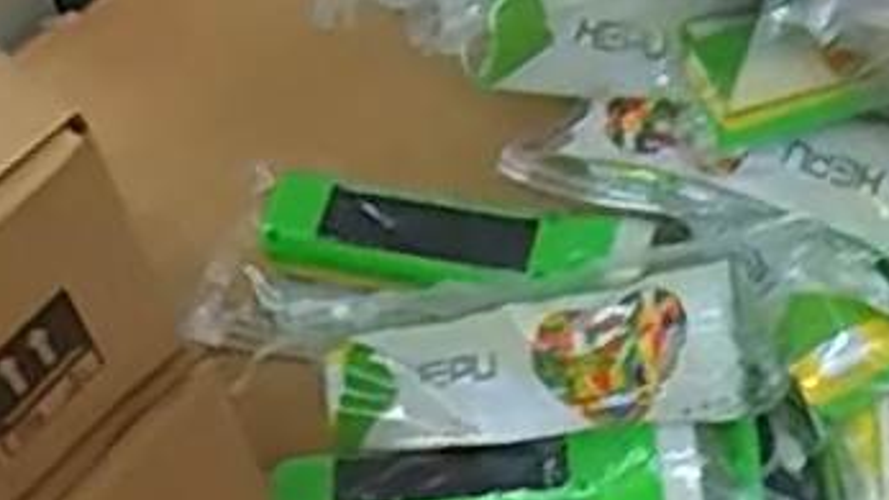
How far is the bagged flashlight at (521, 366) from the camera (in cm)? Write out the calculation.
Endpoints: (328, 424), (750, 331)
Actual size ~ 17.1 cm
Apparent size = sqrt((750 - 328)**2 + (424 - 331)**2) = 432 px
Focal length ~ 1610 px
Distance from the camera = focal length * actual size / apparent size = 1610 * 17.1 / 432 = 63.7 cm
